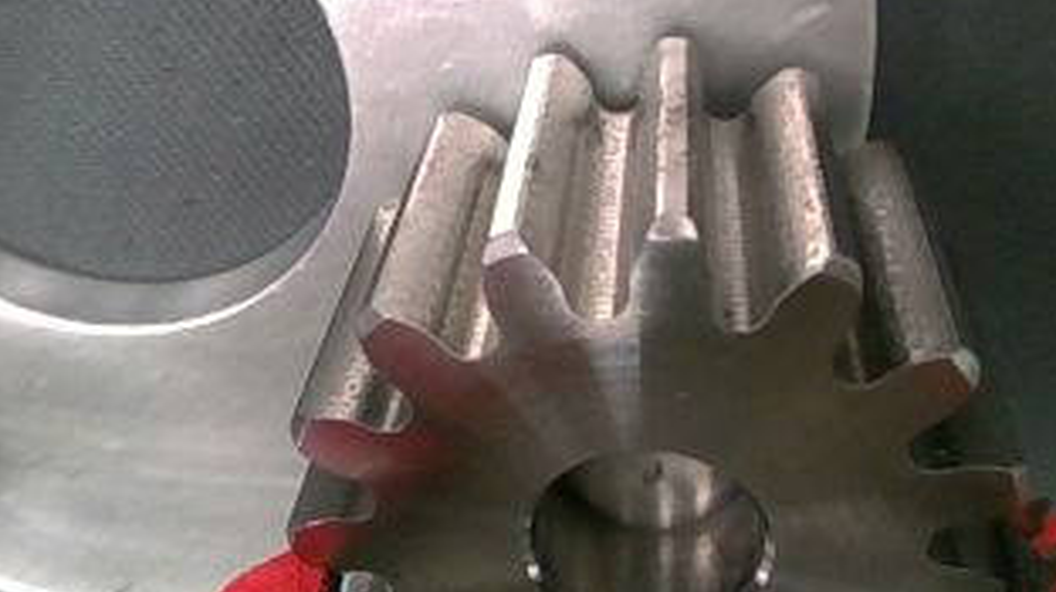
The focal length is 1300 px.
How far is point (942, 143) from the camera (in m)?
0.114
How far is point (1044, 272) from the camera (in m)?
0.121
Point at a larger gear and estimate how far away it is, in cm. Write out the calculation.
Pixel: (638, 367)
Edges: (301, 552), (945, 304)
Span in the image = sqrt((945 - 301)**2 + (552 - 304)**2) = 690 px
Physical span ~ 4.4 cm
Depth = focal length * physical span / span in the image = 1300 * 4.4 / 690 = 8.3 cm
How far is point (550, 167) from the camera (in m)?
0.084
